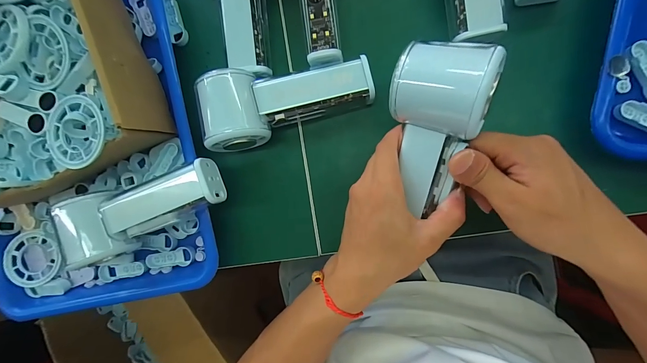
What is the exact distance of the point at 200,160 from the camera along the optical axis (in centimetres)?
24.5

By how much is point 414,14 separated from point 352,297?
0.833ft

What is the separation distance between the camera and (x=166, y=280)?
0.29 metres

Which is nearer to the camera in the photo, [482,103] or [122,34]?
[482,103]

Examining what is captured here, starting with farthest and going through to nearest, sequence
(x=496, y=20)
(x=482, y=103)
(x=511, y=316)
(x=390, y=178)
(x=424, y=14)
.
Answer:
(x=511, y=316) → (x=424, y=14) → (x=496, y=20) → (x=390, y=178) → (x=482, y=103)

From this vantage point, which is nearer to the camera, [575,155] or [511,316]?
[575,155]

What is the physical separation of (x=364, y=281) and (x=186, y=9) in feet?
1.03

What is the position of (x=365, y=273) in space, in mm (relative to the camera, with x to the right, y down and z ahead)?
(32, 69, 222)

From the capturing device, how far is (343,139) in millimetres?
285

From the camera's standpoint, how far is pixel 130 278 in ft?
1.01

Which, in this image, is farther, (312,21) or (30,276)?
(30,276)

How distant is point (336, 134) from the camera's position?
28.5 centimetres

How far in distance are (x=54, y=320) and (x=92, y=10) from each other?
2.288 feet

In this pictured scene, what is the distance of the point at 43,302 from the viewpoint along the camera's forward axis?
1.056 feet

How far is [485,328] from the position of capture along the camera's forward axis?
0.29 metres

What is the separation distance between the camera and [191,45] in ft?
0.98

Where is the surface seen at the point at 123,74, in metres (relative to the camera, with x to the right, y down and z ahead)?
(-0.161, -0.086, 0.238)

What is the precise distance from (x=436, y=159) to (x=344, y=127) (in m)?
0.10

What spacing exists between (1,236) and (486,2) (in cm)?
51.4

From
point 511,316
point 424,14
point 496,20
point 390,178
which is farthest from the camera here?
point 511,316

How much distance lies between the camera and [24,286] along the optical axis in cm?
31.0

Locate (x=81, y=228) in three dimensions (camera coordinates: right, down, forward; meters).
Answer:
(-0.205, 0.040, 0.251)

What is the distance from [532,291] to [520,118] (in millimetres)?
220
